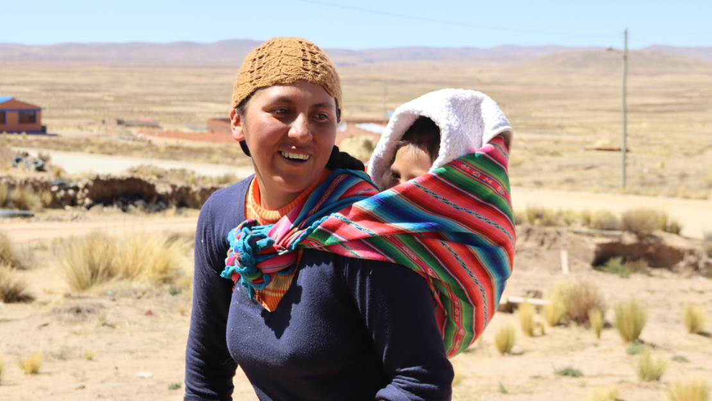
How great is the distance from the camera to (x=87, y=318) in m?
7.15

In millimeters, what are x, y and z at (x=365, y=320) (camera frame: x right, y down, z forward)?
(24, 286, 1598)

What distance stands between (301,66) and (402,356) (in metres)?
0.75

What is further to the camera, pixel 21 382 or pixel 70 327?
pixel 70 327

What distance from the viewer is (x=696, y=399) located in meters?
4.64

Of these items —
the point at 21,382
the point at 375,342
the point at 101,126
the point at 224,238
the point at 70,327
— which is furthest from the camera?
the point at 101,126

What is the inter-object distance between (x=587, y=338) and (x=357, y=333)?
21.6 feet

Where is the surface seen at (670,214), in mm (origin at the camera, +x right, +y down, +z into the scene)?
(7278, 319, 15469)

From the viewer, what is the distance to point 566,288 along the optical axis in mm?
8625

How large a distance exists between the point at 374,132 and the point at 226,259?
2778cm

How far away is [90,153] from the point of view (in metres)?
30.3

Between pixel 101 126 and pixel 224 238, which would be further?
pixel 101 126

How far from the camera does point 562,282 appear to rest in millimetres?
8906

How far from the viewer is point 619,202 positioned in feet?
58.3

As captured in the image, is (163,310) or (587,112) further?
(587,112)

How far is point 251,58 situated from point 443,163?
0.59 metres

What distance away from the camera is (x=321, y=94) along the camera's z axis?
5.67 feet

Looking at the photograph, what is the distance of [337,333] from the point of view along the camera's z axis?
163 cm

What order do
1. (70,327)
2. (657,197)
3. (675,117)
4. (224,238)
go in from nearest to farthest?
1. (224,238)
2. (70,327)
3. (657,197)
4. (675,117)

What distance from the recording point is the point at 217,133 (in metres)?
37.5

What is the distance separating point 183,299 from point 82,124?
4857 cm

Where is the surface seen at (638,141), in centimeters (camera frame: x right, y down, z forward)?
(1830, -384, 4331)

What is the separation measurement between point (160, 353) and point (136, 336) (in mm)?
598
